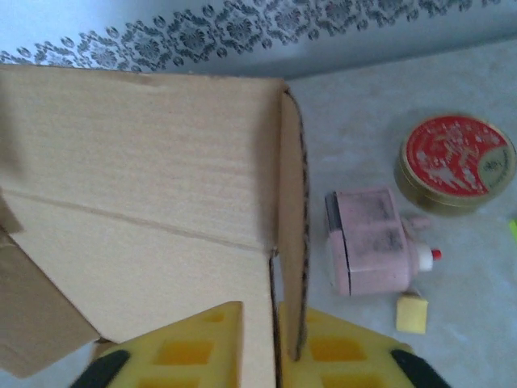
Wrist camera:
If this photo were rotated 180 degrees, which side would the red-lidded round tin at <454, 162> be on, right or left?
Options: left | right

left

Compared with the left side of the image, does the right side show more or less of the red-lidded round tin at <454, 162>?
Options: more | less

more

